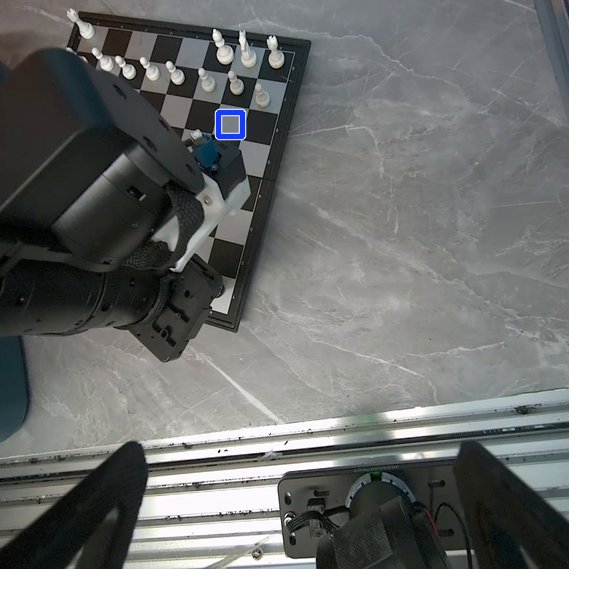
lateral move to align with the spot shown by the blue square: Left 7.4 centimeters
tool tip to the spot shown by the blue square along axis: 33.7 centimeters
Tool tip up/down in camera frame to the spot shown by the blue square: Up
